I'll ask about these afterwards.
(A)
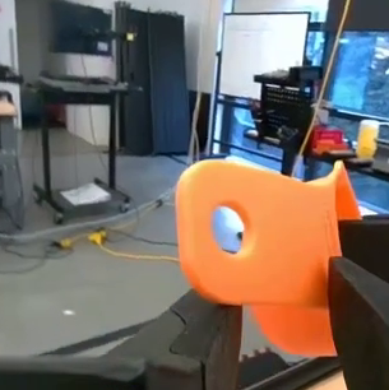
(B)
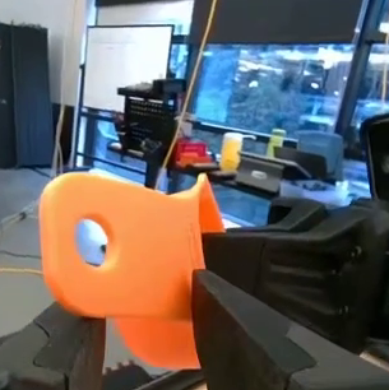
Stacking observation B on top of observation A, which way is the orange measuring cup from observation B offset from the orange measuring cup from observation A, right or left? Left.
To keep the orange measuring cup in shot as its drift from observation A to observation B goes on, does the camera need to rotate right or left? Left.
